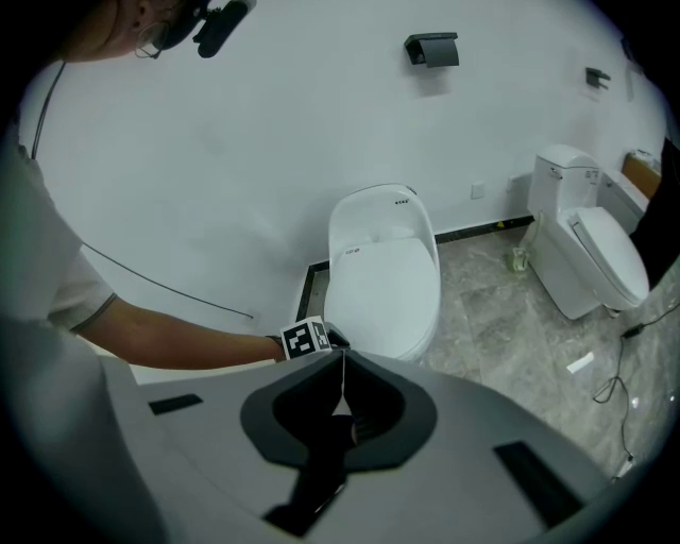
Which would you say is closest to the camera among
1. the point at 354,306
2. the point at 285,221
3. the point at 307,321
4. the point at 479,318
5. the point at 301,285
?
the point at 307,321

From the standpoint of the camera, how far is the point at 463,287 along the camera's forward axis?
78.4 centimetres

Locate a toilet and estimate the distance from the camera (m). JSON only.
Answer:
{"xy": [374, 207], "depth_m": 0.569}

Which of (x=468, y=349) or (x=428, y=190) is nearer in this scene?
(x=468, y=349)

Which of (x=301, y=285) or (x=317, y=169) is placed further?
(x=301, y=285)

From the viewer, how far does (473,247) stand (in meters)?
0.88

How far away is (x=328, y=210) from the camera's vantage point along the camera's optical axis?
90.5 cm

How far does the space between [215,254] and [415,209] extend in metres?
0.86

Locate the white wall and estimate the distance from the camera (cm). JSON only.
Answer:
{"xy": [267, 139], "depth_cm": 59.1}

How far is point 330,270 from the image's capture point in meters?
0.66

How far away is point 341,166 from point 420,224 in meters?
0.48

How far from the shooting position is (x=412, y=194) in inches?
19.76

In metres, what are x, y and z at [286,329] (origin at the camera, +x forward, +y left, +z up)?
(0.269, 0.101, -0.103)

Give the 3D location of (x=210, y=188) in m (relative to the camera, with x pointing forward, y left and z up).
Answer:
(0.632, 0.679, 0.431)

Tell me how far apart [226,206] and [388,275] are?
878mm

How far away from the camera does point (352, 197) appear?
1.894 feet

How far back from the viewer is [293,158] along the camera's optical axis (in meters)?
0.67

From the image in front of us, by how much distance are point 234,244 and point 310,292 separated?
2.220 feet

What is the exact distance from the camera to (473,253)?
33.95 inches
